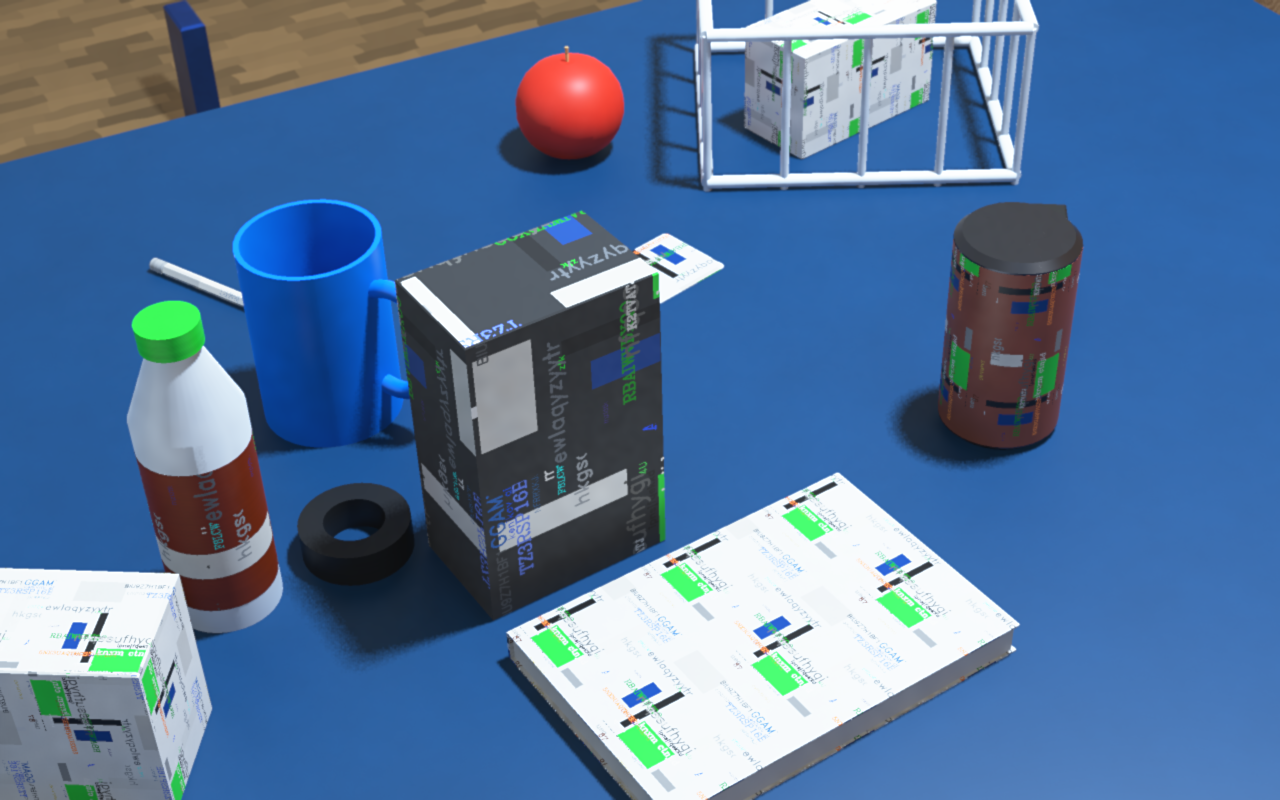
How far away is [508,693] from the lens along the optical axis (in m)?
0.872

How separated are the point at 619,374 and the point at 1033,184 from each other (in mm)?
459

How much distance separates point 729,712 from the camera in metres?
0.835

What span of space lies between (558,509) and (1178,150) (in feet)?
1.903

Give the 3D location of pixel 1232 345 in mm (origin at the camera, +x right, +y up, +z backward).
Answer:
(345, 32, -1073)

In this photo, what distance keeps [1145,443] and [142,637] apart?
0.540 meters

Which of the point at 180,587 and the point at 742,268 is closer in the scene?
the point at 180,587

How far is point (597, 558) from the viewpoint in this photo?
0.930 m

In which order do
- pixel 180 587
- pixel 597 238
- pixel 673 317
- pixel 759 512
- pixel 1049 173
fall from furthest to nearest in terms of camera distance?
pixel 1049 173 → pixel 673 317 → pixel 759 512 → pixel 597 238 → pixel 180 587

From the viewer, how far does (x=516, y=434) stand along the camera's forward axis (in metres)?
0.852

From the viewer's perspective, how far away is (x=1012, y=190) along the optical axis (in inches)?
47.74

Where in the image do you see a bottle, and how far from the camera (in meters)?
(201, 473), 0.847 meters

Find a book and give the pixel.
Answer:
(760, 647)

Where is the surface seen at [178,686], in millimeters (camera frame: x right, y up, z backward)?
(-205, -127, -818)

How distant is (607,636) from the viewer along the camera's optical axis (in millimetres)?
875

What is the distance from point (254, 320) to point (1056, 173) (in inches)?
21.74

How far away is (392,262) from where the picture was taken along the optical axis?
116.5 centimetres

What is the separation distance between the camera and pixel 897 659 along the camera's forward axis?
33.78 inches

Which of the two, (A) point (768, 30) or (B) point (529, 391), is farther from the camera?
(A) point (768, 30)
